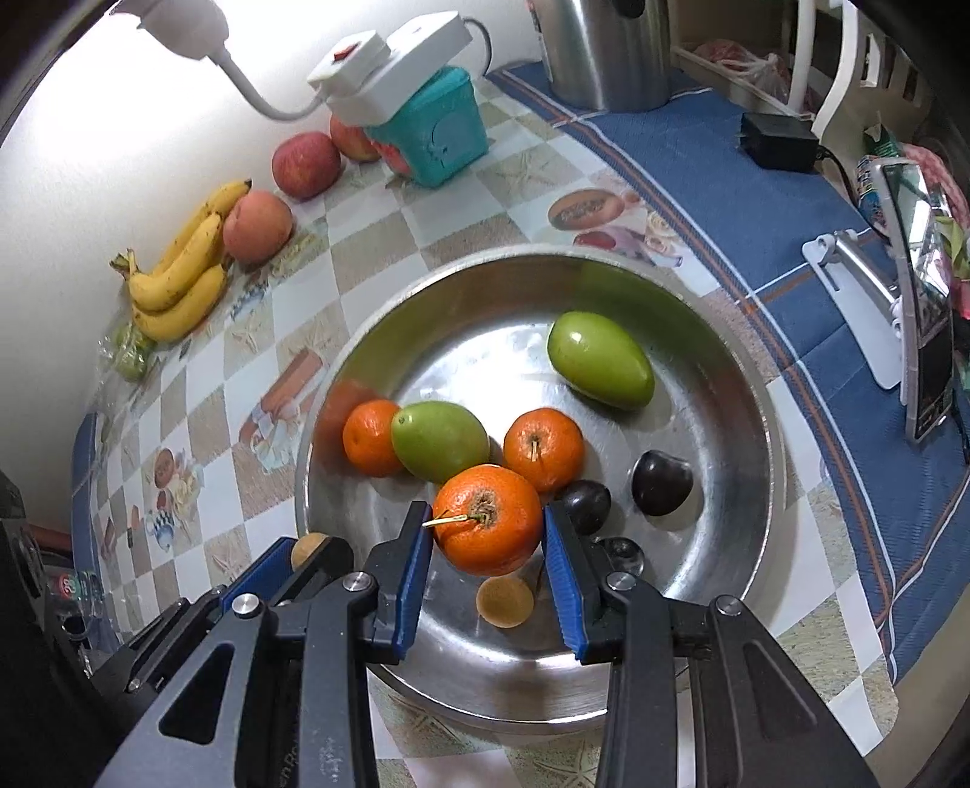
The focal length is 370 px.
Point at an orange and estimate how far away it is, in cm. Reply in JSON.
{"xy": [544, 447], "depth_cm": 14.9}
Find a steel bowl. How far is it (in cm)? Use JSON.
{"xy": [466, 334], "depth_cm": 20.1}
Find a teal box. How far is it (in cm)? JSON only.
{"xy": [436, 135], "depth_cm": 20.8}
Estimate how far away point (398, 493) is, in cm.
19.2
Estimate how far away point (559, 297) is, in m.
0.18
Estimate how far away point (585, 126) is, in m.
0.23
